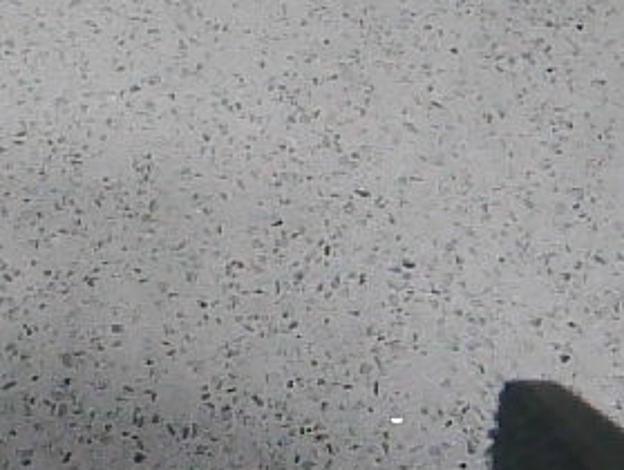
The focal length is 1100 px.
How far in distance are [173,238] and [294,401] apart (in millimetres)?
55

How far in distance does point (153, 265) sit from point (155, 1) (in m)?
0.090

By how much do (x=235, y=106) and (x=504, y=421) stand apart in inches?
8.37

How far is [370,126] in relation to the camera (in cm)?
32.2

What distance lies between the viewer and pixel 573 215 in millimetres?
317

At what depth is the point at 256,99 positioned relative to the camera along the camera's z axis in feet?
1.053

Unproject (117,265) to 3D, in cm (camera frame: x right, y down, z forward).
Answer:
(-5.2, 0.8, 29.0)

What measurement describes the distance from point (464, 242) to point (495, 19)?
8.0 cm

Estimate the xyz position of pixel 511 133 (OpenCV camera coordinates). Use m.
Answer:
(0.057, -0.030, 0.327)

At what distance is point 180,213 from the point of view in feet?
0.983

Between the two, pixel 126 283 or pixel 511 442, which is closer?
pixel 511 442

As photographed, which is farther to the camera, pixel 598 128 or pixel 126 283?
pixel 598 128

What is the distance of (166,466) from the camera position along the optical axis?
26.7 cm

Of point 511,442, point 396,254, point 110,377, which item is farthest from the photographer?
point 396,254

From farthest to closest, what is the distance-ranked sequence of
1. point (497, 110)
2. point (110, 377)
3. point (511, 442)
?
1. point (497, 110)
2. point (110, 377)
3. point (511, 442)

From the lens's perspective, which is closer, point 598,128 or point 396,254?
point 396,254

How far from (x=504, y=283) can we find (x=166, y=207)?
0.093 m

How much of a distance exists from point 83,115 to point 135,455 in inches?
3.96

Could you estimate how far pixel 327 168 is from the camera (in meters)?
0.313

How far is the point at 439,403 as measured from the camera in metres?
0.285

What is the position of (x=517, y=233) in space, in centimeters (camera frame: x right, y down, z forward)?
(5.6, -0.1, 31.1)

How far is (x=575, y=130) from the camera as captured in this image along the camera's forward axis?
13.01 inches

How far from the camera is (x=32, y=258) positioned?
28.7 centimetres
